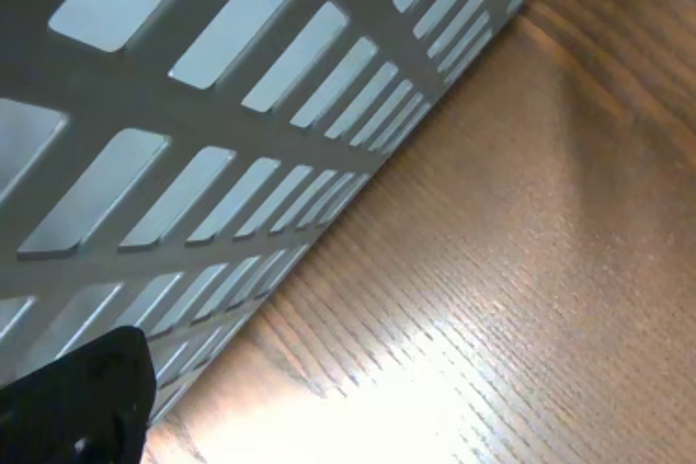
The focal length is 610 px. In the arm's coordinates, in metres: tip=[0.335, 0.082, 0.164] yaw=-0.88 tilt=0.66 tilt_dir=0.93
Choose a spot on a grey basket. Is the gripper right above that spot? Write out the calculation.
Grey basket: pixel (200, 19)
Where the gripper would land: (505, 300)
Gap right in the image: about -0.029 m
Gap up in the image: about 0.050 m
Image right, in the arm's axes = (cos(yaw), sin(yaw)) = (cos(-0.88), sin(-0.88)) = (0.637, -0.771)
Image up, in the arm's axes = (-sin(yaw), cos(yaw)) = (0.771, 0.637)
Move = gap right * image right + gap up * image up = -0.029 * (0.637, -0.771) + 0.050 * (0.771, 0.637) = (0.020, 0.054) m
Goal = tip + move = (0.335, 0.082) + (0.020, 0.054) = (0.355, 0.136) m
Length of the move = sqrt(0.020^2 + 0.054^2) = 0.058 m
Lined up (within 0.02 m)? 0.058 >= 0.02, so no
